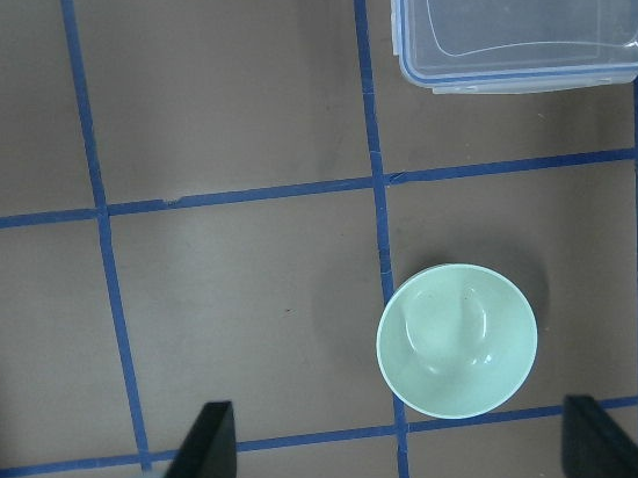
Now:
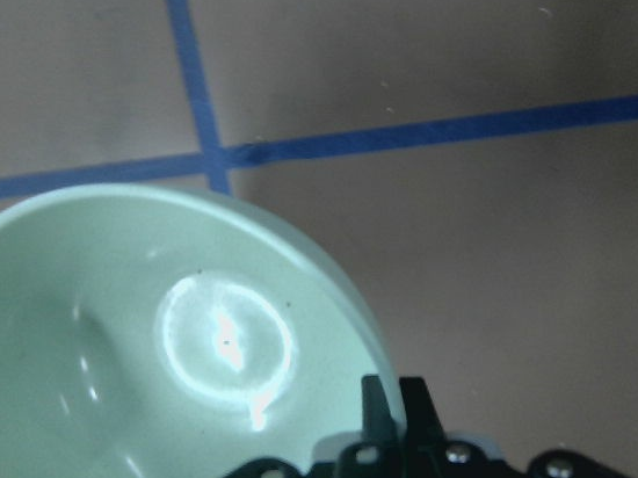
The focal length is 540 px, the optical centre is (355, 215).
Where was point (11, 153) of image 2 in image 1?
[267, 175]
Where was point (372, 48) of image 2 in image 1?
[462, 128]
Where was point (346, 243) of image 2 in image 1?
[443, 223]
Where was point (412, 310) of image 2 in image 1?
[475, 259]
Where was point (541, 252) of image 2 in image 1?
[538, 227]
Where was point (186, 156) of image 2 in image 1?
[364, 178]
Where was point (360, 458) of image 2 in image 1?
on the gripper
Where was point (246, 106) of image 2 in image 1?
[398, 154]
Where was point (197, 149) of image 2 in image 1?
[370, 175]
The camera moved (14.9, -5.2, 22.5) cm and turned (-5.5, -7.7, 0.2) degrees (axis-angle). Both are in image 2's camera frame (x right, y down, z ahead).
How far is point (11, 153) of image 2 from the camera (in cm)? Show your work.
Match in image 1: (267, 175)
Lens distortion: small
Corrected for the turn = (267, 175) rotated by (5.5, 7.7, -0.2) degrees = (340, 123)
Disparity in x = 340 − 11 = 329 px
Pixels from centre = 340 − 355 = -15 px
Depth = (focal length × move right − pixels from centre × move ahead) ÷ disparity = (540 × 14.9 − (-15) × 22.5) ÷ 329 = (8046 − (-337.5)) ÷ 329 = 8383.5 ÷ 329 = 25.5 cm
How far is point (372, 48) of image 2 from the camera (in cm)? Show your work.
Match in image 1: (462, 128)
Lens distortion: small
Corrected for the turn = (462, 128) rotated by (5.5, 7.7, -0.2) degrees = (543, 69)
Disparity in x = 543 − 372 = 171 px
Pixels from centre = 543 − 355 = 188 px
Depth = (focal length × move right − pixels from centre × move ahead) ÷ disparity = (540 × 14.9 − 188 × 22.5) ÷ 171 = (8046 − 4230) ÷ 171 = 3816 ÷ 171 = 22.3 cm
